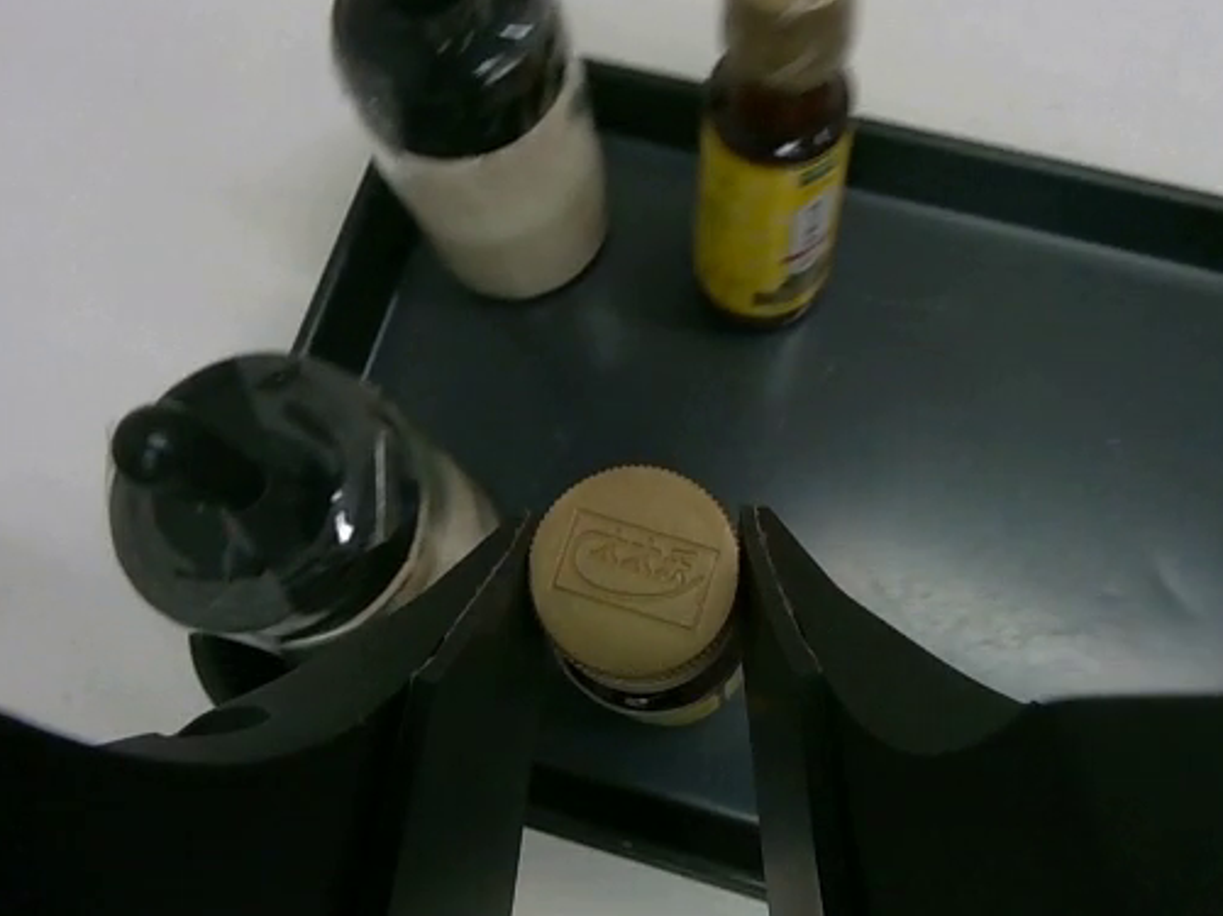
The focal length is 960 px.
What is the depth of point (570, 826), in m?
0.27
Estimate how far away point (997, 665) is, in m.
0.29
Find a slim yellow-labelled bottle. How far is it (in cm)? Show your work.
Location: (777, 94)
Edges: (707, 104), (848, 117)
Span in the image = √((848 - 707)² + (117 - 104)²) = 142 px
Real span ≈ 3.4 cm
Depth = focal length · real span / span in the image = 960 · 3.4 / 142 = 23.0 cm
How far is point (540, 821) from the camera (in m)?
0.27
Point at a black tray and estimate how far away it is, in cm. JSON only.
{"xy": [1087, 423], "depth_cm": 31.3}
